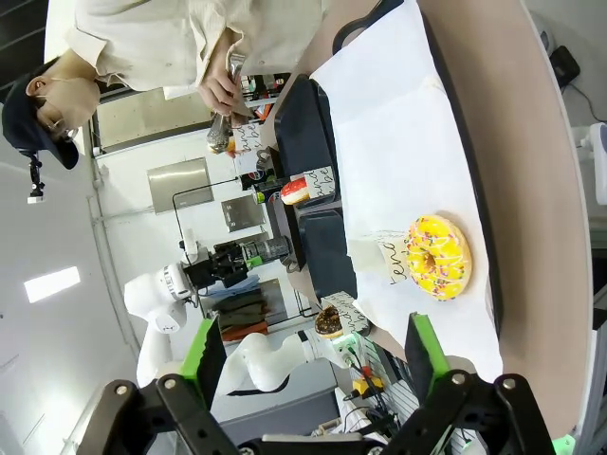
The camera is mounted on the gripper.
[request] Which has the larger depth value, the point at (67, 323) or the point at (113, 209)?
[reply] The point at (113, 209)
[request] Please determine how far apart the point at (118, 136) and the point at (67, 323) are.
[reply] 2.57 metres
[request] How far away does the point at (222, 223) sit from the point where this was shot?
[reply] 4.61 metres
